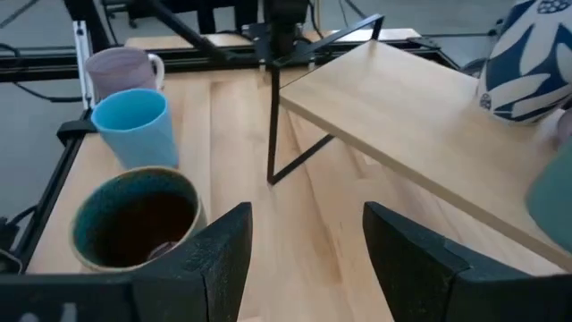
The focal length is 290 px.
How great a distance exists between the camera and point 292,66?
2.070 ft

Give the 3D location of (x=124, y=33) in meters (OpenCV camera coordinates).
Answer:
(-0.395, -0.320, 0.713)

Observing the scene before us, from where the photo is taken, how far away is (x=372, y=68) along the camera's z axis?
1.137 ft

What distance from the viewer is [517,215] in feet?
0.684

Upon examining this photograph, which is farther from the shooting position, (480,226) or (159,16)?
(159,16)

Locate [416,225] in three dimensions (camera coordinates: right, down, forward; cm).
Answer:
(3.9, 1.8, 8.4)

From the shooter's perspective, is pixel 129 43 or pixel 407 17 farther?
pixel 407 17

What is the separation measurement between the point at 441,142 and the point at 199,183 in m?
0.296

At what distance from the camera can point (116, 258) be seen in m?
0.271

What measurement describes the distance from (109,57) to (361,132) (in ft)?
1.302

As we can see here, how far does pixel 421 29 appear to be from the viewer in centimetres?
295.9

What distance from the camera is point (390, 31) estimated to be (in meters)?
0.783

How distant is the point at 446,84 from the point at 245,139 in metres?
0.288

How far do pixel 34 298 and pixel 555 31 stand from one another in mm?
323

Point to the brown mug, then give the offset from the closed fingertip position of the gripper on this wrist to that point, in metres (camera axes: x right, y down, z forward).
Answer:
[134, 219], offset (-0.158, 0.037, 0.176)

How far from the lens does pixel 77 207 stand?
0.364 metres

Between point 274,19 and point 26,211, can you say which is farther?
point 274,19

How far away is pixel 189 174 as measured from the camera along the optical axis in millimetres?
410
